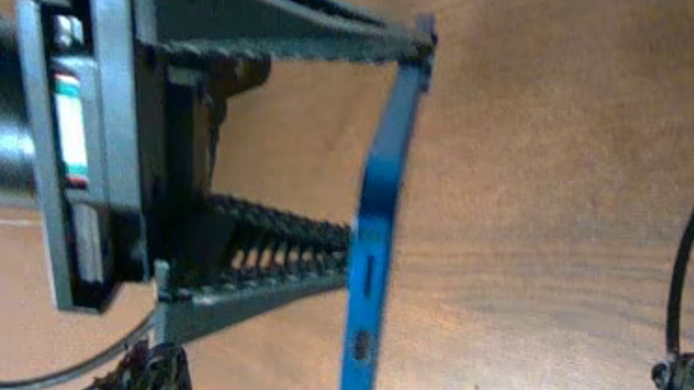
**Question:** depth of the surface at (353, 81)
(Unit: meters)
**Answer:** The surface at (353, 81) sits about 0.489 m away.

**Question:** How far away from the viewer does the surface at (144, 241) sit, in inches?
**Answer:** Approximately 7.8 in.

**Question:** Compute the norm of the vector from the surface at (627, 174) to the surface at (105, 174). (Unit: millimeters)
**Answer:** The distance is about 207 mm.

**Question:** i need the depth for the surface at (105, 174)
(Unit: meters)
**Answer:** I'd estimate 0.171 m.

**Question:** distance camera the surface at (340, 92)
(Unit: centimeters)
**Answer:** The surface at (340, 92) sits about 50.6 cm away.

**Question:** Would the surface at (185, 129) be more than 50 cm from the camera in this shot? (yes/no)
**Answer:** No

